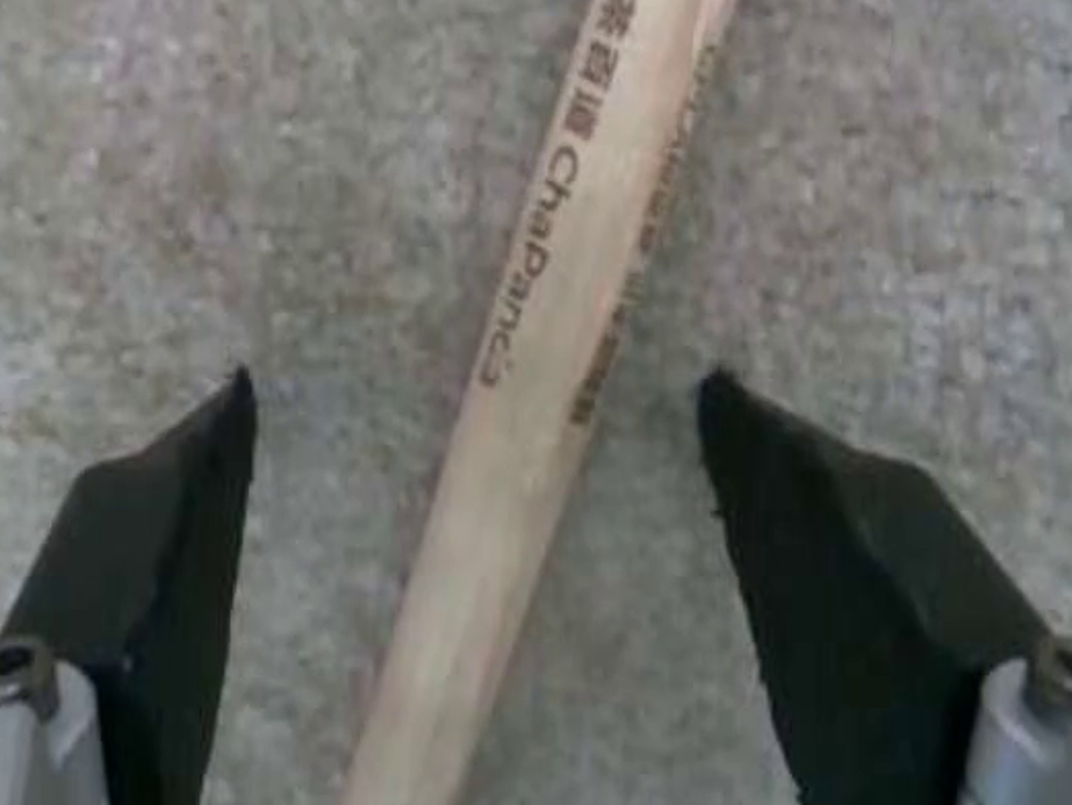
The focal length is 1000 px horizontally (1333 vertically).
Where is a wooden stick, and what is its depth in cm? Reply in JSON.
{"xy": [533, 336], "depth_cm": 11.9}
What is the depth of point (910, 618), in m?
0.086
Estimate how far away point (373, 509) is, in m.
0.135
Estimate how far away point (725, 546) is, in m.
0.134
